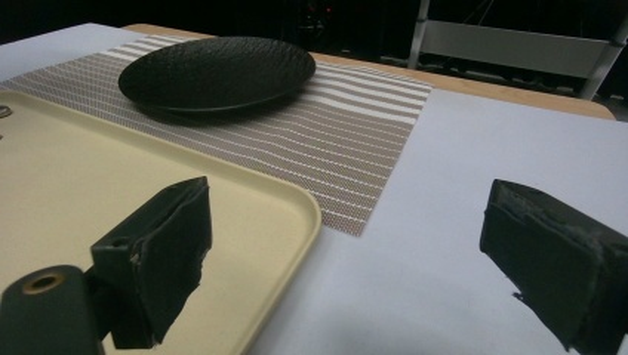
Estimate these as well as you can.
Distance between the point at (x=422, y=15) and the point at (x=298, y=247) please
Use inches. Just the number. 62.8
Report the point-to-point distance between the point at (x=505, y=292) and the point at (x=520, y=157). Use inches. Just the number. 5.6
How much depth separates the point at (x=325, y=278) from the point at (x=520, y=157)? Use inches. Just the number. 3.5
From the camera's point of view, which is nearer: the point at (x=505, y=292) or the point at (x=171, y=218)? point at (x=171, y=218)
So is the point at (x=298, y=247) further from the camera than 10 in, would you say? No
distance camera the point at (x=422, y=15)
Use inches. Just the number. 58.0
